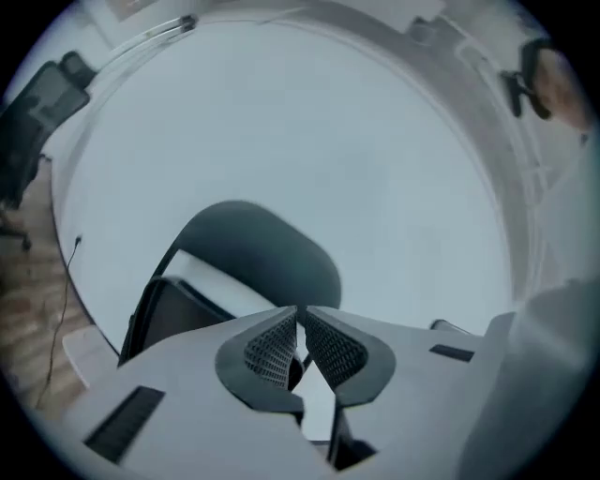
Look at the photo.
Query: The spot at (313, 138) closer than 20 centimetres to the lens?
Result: No
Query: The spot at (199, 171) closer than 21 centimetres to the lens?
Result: No
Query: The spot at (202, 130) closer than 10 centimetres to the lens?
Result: No
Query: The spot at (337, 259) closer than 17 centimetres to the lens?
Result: No
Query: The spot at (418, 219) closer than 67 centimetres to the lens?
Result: Yes
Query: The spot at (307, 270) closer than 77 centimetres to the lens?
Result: Yes
